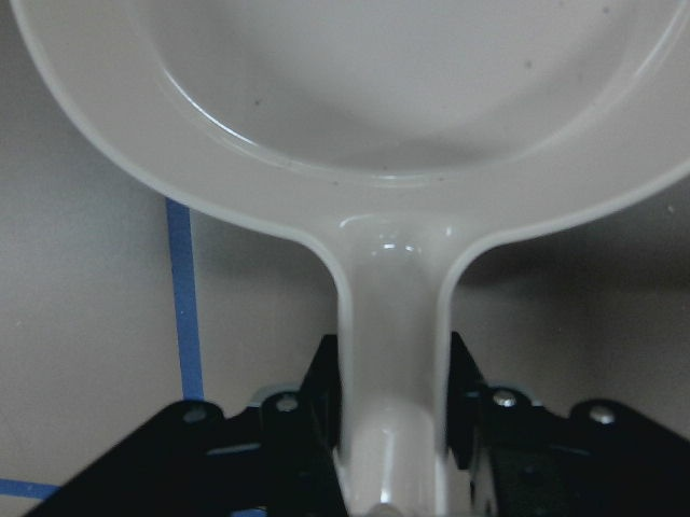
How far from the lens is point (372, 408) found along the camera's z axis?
132 mm

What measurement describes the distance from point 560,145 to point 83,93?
14.5cm

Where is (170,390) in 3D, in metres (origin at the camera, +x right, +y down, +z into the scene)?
(-0.080, 0.059, 0.222)

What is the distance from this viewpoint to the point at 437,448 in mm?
128

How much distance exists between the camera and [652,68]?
0.159m

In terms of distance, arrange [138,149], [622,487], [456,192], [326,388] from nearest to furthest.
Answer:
1. [622,487]
2. [326,388]
3. [138,149]
4. [456,192]

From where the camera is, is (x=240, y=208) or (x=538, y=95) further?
(x=538, y=95)

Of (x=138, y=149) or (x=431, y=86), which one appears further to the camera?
(x=431, y=86)

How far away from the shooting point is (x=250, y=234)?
207mm

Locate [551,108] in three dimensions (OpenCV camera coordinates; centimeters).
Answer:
(6.8, -5.0, 16.7)

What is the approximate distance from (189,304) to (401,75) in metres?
0.127

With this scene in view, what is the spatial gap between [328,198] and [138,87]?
7.0 cm

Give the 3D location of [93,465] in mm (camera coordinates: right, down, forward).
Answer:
(-45, 37, 88)

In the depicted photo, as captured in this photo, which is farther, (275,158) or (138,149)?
(275,158)

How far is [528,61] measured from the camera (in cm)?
16.7

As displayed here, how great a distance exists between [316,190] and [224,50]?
6.0 centimetres

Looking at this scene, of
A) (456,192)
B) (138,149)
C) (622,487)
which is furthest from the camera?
(456,192)

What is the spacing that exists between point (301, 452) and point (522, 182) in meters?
0.108

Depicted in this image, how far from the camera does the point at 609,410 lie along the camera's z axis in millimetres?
102

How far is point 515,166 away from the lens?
0.165m

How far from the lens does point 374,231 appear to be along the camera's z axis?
143 millimetres

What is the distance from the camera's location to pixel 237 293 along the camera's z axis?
211 millimetres

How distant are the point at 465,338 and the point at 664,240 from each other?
8.4cm
